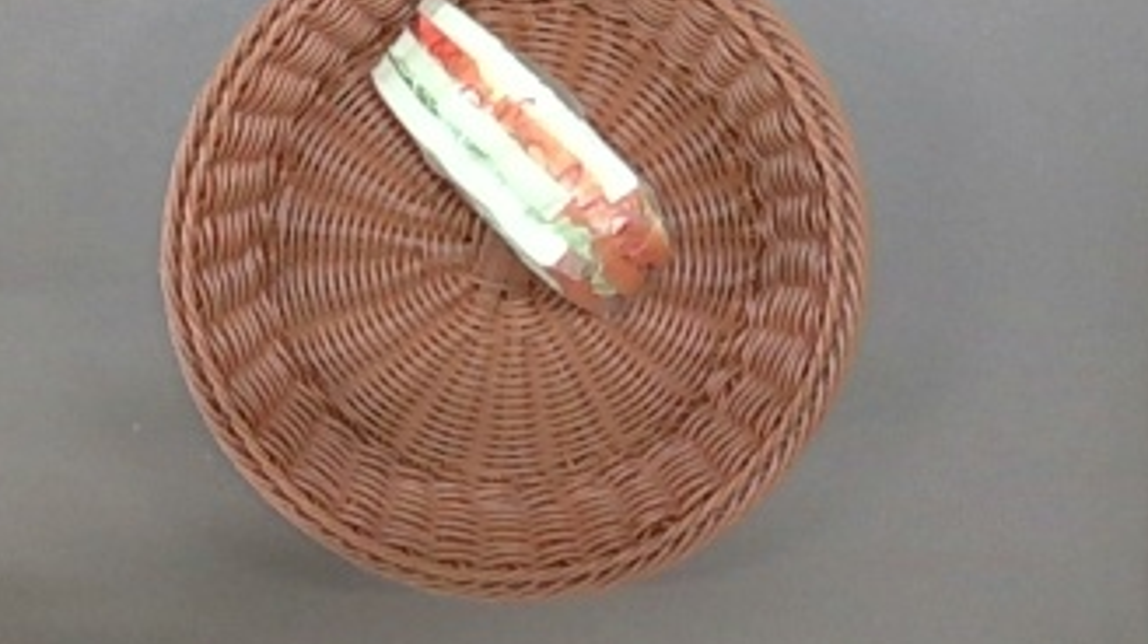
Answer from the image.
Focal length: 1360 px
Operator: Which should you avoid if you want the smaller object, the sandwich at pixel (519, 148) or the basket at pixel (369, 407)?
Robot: the basket
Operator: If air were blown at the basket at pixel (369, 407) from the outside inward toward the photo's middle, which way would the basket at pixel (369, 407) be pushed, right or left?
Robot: right
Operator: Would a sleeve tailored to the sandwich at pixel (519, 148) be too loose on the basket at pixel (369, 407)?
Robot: no
